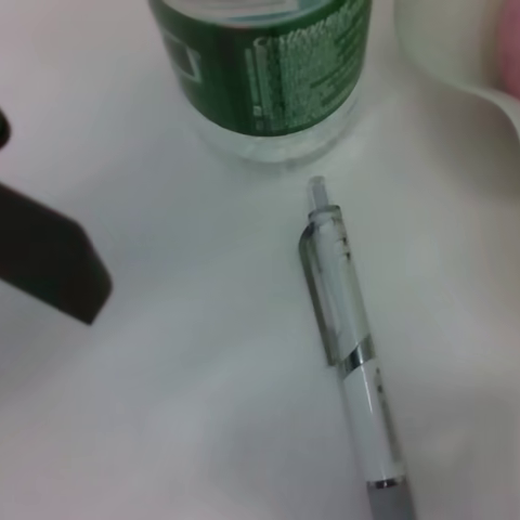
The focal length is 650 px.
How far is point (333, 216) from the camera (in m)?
0.214
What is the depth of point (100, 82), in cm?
23.2
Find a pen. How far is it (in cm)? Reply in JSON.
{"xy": [325, 251], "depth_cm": 21.2}
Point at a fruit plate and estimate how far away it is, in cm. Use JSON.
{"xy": [447, 37], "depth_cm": 17.9}
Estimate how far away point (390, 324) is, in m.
0.206
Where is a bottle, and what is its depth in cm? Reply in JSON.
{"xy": [268, 69], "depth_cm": 15.7}
